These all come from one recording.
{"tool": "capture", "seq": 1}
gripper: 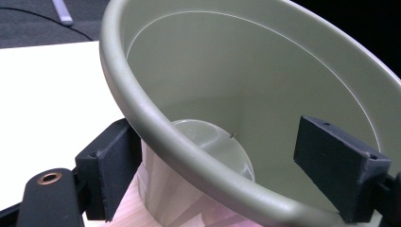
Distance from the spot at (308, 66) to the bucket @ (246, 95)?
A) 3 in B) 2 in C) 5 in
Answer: A
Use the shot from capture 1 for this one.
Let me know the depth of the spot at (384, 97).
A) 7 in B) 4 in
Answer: A
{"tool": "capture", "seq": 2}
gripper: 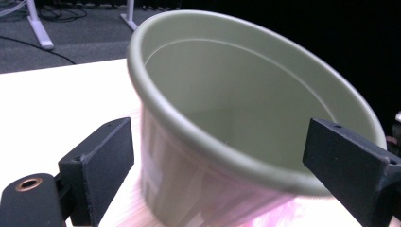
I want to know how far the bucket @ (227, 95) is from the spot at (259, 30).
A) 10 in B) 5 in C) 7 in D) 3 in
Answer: D
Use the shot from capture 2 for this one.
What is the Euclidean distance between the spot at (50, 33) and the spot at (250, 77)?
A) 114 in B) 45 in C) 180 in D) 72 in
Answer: D
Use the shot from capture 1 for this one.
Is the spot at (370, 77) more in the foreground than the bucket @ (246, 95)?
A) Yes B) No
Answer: A
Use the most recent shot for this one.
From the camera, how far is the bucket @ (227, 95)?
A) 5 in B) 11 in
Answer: B
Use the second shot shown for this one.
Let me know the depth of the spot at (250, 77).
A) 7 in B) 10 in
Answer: B
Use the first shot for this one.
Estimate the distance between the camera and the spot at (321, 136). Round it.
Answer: 3 in
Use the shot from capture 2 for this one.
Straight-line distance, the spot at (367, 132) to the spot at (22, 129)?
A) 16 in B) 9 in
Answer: A
